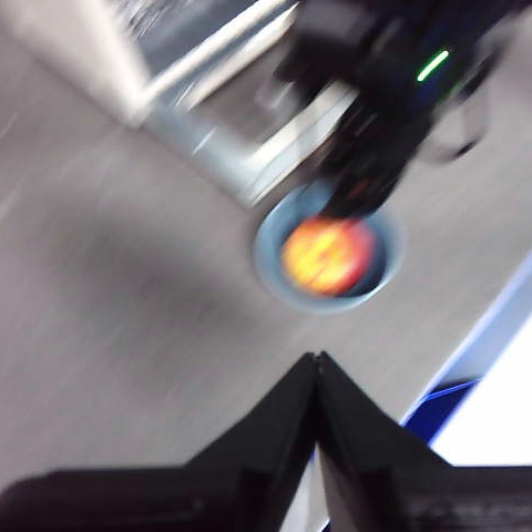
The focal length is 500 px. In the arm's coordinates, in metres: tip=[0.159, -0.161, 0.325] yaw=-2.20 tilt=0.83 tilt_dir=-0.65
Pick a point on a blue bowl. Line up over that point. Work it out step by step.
Blue bowl: pixel (303, 202)
Spot straight below the gripper: (311, 474)
Error right in the picture ≈ -0.007 m
Error up in the picture ≈ 0.229 m
Picture right, in the arm's axes = (cos(yaw), sin(yaw)) = (cos(-2.20), sin(-2.20)) = (-0.589, -0.808)
Picture up, in the arm's axes = (-sin(yaw), cos(yaw)) = (0.808, -0.589)
Move = error right × picture right + error up × picture up = -0.007 × (-0.589, -0.808) + 0.229 × (0.808, -0.589) = (0.189, -0.129) m
Goal = tip + move = (0.159, -0.161) + (0.189, -0.129) = (0.348, -0.290) m
Length of the move = √(0.189² + (-0.129)²) = 0.229 m
Already lined up (within 0.02 m)? 0.229 ≥ 0.02, so no
